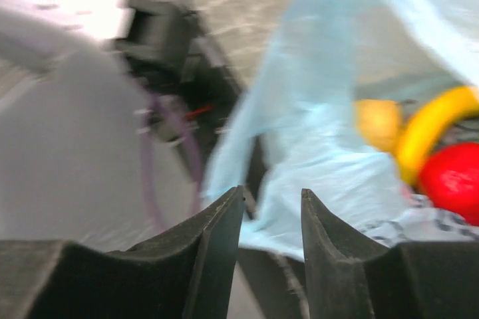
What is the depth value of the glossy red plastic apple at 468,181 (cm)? 26.2 cm
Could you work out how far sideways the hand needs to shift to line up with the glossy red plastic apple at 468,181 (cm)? right 17.6 cm
